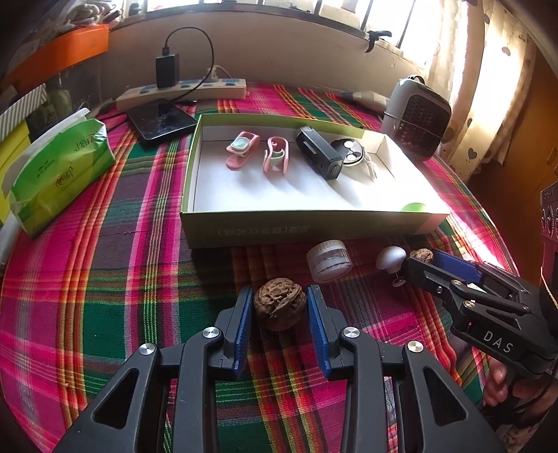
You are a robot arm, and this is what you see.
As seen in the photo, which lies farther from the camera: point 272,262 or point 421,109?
Point 421,109.
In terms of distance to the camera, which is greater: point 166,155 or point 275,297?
Point 166,155.
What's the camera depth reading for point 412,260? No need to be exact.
134 millimeters.
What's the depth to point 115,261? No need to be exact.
122 millimeters.
